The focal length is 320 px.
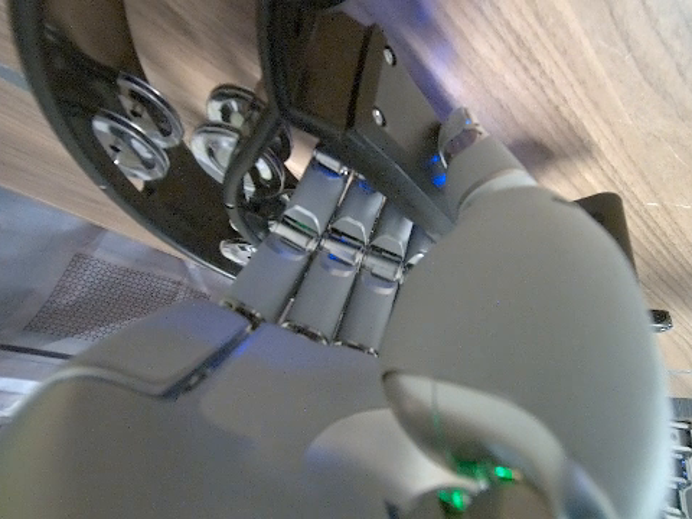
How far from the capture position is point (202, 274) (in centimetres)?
52.2

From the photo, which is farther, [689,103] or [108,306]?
[108,306]

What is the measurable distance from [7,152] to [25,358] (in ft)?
0.67

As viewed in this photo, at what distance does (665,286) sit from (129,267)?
618 mm

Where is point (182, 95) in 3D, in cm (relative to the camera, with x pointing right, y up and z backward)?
(-9.8, 9.2, -21.2)

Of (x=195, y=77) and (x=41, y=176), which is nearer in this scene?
(x=195, y=77)

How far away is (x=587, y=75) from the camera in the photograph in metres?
0.13

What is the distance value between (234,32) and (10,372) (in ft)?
1.42

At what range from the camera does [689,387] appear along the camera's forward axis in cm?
48.9

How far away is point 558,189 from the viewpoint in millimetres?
191

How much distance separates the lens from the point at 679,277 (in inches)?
9.18

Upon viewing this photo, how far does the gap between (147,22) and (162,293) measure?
0.38m

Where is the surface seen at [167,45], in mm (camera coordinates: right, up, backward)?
(-91, 103, -183)

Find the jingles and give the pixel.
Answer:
[131, 129]

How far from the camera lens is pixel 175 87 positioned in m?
0.21

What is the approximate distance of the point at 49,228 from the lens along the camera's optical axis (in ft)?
1.48

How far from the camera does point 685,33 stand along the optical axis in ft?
0.36

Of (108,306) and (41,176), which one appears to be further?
(108,306)
